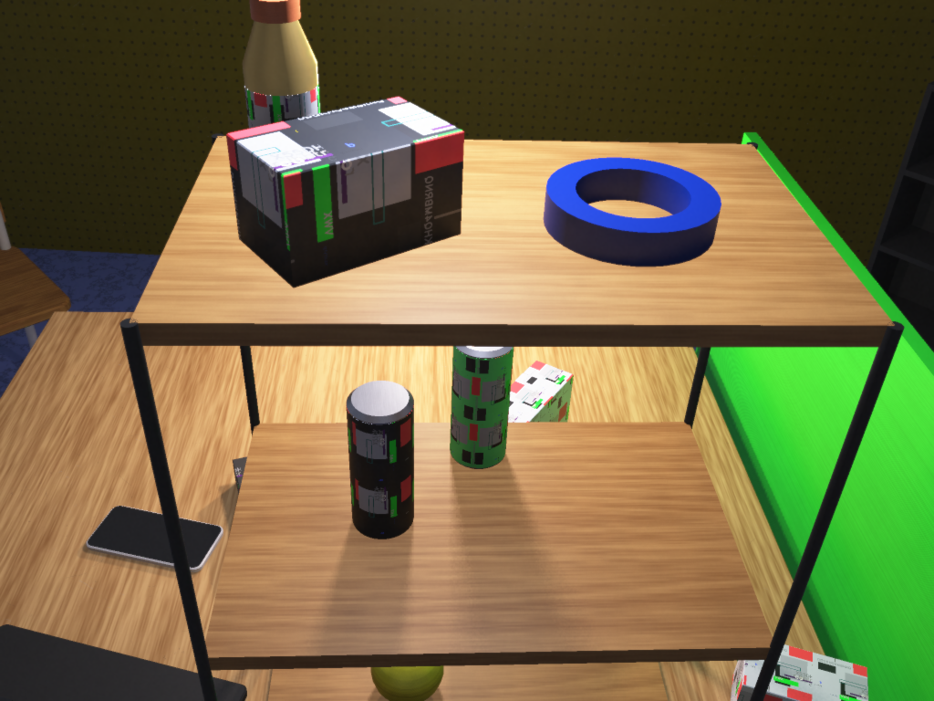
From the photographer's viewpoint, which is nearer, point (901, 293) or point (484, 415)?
point (484, 415)

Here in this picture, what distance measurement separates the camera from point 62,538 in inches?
45.33

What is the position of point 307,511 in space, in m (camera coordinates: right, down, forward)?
(-0.139, 0.140, 0.782)

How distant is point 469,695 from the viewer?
38.21 inches

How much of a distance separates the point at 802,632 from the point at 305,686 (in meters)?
0.59

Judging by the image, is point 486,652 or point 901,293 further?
point 901,293

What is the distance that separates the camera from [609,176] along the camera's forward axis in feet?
2.05

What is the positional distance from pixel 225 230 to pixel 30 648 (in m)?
0.68

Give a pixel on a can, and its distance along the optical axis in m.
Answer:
(381,458), 0.701 m

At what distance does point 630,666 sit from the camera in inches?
39.64

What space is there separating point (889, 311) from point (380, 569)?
2.150ft

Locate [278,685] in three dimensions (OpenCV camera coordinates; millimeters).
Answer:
(-204, 363, 971)

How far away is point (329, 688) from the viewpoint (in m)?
0.97

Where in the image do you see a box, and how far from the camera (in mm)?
(346, 187), 512 mm

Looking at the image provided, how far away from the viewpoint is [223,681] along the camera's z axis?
0.98 metres

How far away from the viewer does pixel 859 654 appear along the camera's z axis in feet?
3.49

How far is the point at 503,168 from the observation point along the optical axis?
676 millimetres

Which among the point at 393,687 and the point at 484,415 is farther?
the point at 393,687

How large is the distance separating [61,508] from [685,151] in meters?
0.94
